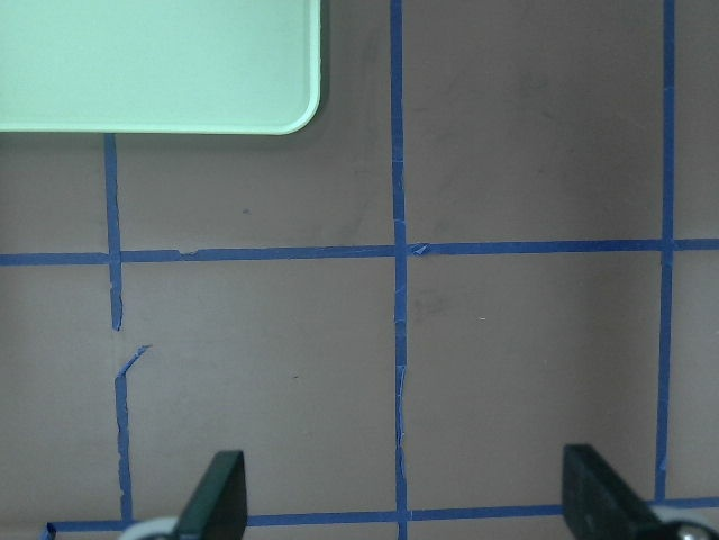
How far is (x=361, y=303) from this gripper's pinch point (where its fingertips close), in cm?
29.5

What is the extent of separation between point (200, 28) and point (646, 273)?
43.5 cm

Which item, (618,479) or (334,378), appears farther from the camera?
(334,378)

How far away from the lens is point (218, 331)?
45.0 centimetres

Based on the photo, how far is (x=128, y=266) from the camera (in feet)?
1.454

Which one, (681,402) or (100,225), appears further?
(681,402)

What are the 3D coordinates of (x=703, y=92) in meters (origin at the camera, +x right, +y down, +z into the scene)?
(0.296, -0.155, 0.448)

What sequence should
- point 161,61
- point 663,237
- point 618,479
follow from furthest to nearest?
point 663,237, point 161,61, point 618,479

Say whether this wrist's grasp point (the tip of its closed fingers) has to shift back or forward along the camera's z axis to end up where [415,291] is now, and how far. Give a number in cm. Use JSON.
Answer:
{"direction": "forward", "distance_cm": 29.4}

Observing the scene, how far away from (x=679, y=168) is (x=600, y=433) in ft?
0.802

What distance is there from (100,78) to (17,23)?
0.261ft

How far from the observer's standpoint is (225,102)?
435 millimetres

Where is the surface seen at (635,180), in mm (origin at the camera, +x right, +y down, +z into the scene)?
(238, -79, 453)

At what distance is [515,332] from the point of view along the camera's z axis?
46.0cm

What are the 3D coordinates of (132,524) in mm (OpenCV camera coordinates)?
(-203, 224, 461)

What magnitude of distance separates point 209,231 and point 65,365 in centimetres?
17.0

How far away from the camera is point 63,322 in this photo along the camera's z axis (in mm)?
445

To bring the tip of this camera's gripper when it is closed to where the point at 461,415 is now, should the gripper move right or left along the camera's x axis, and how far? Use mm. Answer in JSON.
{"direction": "right", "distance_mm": 77}

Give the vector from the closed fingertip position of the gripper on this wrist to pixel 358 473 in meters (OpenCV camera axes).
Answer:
(-0.014, 0.121, 0.304)

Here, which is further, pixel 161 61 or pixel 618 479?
pixel 161 61

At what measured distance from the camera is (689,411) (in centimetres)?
47.1

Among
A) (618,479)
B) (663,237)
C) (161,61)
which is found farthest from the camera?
(663,237)

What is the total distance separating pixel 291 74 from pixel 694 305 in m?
0.406

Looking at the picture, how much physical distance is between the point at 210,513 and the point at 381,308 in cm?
34.5

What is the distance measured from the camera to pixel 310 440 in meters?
0.461

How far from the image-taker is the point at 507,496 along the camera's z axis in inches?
18.56

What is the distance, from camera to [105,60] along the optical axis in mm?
428
